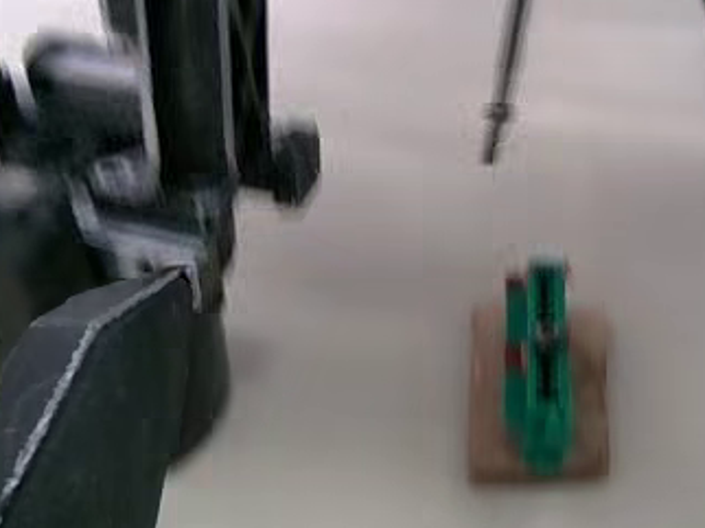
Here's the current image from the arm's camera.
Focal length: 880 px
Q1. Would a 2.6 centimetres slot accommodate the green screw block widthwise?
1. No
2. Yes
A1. 2

